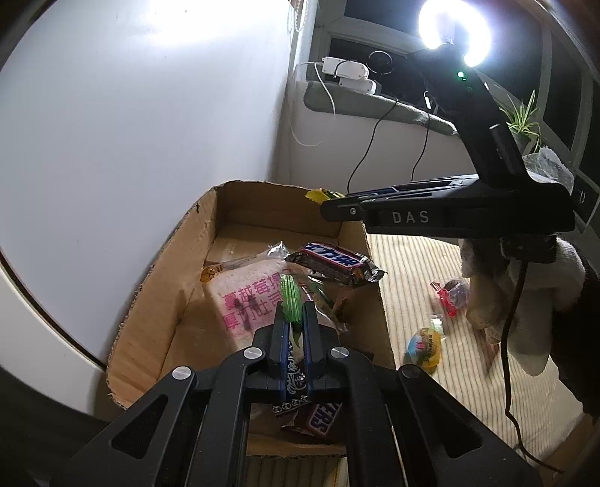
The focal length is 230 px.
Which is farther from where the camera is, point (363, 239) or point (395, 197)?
point (363, 239)

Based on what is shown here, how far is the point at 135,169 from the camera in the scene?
122mm

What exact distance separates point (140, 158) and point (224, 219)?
166 millimetres

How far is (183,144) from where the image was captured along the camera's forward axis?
0.17m

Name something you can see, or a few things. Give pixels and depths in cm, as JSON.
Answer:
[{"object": "brown cardboard box", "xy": [157, 299], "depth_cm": 15.3}, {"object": "pink-printed bread pack", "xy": [247, 295], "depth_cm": 17.2}, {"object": "white wall", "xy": [149, 112], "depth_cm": 11.5}, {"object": "green snack packet", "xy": [290, 295], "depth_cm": 12.0}, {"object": "striped mat", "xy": [412, 284], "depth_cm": 25.8}]

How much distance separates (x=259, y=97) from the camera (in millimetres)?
328

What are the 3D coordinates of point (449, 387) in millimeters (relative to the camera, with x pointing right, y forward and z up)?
(152, 158, -136)

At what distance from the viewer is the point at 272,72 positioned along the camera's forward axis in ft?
1.14

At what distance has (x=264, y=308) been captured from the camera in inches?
6.60

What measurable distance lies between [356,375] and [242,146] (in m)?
0.34

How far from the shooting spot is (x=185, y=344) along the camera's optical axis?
0.17 metres

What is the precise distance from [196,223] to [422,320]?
0.868ft

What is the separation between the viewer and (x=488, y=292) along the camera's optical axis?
0.357ft

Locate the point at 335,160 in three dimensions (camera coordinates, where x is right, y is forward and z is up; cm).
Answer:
(10.5, 56.7, 23.0)

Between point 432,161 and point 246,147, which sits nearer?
point 246,147

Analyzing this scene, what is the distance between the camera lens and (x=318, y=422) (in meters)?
0.12

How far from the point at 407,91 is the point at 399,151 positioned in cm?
134.7

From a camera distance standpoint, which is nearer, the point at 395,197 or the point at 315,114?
the point at 395,197
